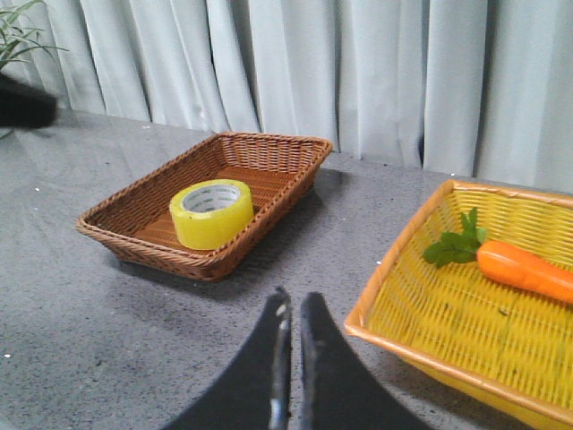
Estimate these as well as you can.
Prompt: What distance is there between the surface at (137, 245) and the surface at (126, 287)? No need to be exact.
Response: 3 inches

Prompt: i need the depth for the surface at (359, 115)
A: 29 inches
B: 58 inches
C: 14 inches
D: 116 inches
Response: A

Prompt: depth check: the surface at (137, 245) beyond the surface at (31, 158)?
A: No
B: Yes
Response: A

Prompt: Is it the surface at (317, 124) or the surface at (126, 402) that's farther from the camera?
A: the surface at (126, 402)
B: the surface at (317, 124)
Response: B

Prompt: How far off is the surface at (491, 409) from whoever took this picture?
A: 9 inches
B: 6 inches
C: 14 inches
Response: C

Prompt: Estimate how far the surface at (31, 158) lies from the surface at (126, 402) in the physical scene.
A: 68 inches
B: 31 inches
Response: B

